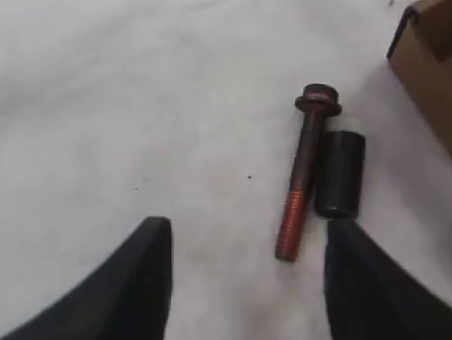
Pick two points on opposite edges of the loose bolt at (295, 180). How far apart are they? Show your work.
Physical span: about 7.2 cm
Opposite edges: (274, 251), (324, 85)
Apparent span = sqrt((324 - 274)^2 + (251 - 85)^2) = 173 px
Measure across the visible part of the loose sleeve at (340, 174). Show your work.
Physical span: about 1.8 cm
Opposite edges: (317, 172), (362, 177)
Apparent span = sqrt((362 - 317)^2 + (177 - 172)^2) = 45 px
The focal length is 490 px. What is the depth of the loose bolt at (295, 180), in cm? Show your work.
Distance from the camera = focal length * physical span / apparent span = 490 * 7.2 / 173 = 20.4 cm
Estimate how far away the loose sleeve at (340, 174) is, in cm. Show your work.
Distance from the camera = focal length * physical span / apparent span = 490 * 1.8 / 45 = 19.6 cm
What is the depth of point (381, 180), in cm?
21.1
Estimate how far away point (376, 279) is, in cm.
8.8
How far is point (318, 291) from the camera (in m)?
0.196
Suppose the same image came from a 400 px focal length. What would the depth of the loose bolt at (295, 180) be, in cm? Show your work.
Distance from the camera = focal length * physical span / apparent span = 400 * 7.2 / 173 = 16.6 cm
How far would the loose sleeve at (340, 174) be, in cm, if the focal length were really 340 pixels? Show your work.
Distance from the camera = focal length * physical span / apparent span = 340 * 1.8 / 45 = 13.6 cm
